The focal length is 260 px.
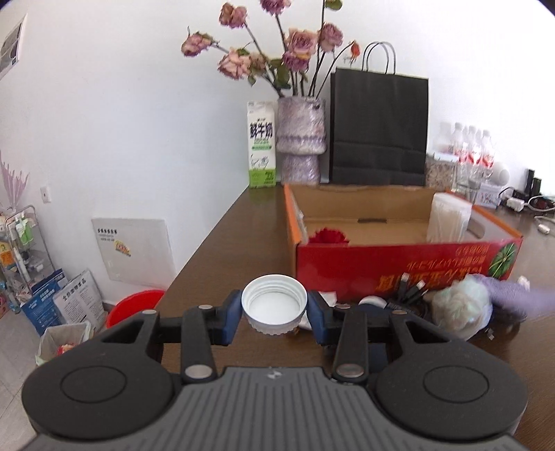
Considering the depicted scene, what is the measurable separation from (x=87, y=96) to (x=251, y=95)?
2.302ft

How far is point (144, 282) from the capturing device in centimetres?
106.1

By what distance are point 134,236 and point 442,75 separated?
127.0 centimetres

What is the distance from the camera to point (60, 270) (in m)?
1.13

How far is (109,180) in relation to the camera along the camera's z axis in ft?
2.88

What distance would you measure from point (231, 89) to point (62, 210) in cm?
103.7

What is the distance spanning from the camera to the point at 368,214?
457 millimetres

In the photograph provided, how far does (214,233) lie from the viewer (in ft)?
1.43

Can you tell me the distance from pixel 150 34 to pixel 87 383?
1004 mm

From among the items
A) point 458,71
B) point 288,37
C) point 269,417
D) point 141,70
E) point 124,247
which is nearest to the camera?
point 269,417

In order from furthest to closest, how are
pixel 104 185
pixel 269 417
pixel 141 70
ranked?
pixel 104 185
pixel 141 70
pixel 269 417

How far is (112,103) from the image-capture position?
74.3 centimetres

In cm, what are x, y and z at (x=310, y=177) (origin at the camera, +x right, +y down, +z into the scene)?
(9.4, -14.6, 67.5)

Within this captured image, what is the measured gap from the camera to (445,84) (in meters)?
0.58

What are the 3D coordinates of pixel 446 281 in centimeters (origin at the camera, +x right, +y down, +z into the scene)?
(20.4, 5.9, 25.6)

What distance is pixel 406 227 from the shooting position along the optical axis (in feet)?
1.44

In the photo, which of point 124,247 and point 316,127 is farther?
point 124,247

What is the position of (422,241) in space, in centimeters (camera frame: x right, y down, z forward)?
(24.8, 1.5, 38.6)

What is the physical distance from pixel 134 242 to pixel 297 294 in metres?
1.03

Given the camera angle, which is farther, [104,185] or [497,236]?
[104,185]

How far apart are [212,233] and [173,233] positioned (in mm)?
574

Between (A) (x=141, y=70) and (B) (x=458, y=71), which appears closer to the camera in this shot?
(B) (x=458, y=71)

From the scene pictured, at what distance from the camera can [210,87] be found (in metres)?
0.70
